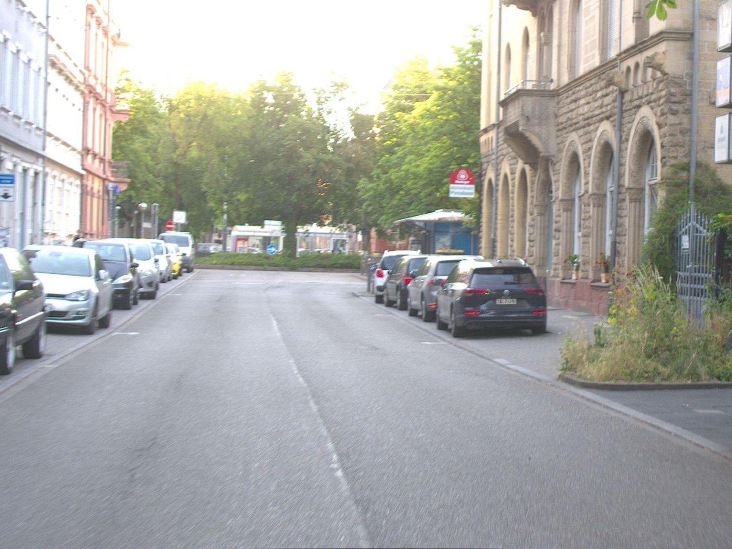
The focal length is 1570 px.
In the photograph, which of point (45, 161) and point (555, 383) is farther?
point (45, 161)

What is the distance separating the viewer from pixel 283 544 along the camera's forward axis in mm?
8147

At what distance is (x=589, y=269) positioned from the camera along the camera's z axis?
36666 mm

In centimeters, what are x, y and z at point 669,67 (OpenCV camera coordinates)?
(556, -376, 2867)

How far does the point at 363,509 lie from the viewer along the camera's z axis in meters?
9.07

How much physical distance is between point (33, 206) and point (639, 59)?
982 inches

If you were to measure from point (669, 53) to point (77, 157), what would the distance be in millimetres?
36219

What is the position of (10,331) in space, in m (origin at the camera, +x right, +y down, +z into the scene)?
(-3.81, 0.60, 16.83)

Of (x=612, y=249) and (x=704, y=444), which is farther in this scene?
(x=612, y=249)

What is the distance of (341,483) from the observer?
995cm

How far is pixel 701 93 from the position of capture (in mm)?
28499

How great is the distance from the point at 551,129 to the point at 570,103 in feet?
2.53

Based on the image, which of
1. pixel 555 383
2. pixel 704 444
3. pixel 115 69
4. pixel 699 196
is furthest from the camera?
pixel 115 69

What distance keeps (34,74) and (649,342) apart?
3493 cm

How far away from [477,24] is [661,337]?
4930 centimetres

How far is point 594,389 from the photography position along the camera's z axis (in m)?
18.0

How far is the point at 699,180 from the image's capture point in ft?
93.5

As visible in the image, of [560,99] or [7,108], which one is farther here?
[7,108]

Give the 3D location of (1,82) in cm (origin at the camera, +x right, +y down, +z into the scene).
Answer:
(-1012, -529, 4359)

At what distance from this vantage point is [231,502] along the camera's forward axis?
9.30m

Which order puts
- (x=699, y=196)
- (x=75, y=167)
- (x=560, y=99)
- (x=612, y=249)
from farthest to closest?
(x=75, y=167) > (x=560, y=99) > (x=612, y=249) > (x=699, y=196)

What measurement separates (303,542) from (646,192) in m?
24.1

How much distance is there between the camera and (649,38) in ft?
101
